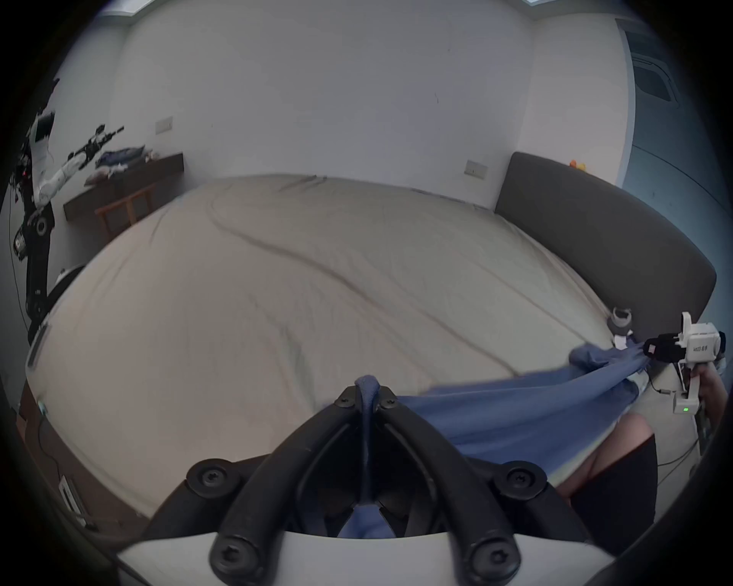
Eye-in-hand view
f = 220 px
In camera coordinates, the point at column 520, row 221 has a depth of 1111 mm.
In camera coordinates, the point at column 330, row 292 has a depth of 377 mm.
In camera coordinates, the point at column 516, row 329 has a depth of 373 mm.
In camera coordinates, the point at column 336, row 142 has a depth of 1066 mm.
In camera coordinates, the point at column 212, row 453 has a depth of 148 mm.
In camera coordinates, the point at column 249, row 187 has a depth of 891 mm.
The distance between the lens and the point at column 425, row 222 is 765 mm.
